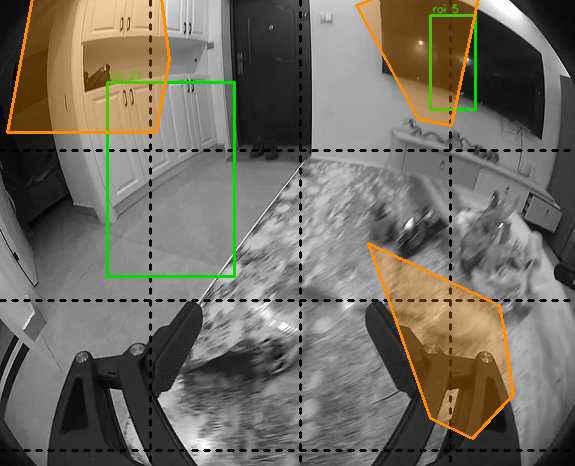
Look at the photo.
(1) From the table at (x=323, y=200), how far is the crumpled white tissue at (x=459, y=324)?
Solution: ~26.2 centimetres.
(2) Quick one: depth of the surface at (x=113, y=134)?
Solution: ~102.1 centimetres.
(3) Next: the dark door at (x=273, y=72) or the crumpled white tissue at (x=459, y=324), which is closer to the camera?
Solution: The crumpled white tissue.
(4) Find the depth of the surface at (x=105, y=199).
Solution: ~111.5 centimetres.
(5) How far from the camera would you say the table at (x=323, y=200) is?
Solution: ~33.8 centimetres.
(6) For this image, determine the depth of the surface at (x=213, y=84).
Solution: ~181.1 centimetres.
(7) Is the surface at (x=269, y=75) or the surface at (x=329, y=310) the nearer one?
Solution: The surface at (x=329, y=310).
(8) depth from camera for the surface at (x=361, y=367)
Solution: ~14.0 centimetres.
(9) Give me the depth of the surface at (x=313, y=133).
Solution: ~155.1 centimetres.
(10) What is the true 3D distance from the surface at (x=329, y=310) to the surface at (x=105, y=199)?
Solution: ~160.6 centimetres.
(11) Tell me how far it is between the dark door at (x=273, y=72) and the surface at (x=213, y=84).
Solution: ~64.1 centimetres.
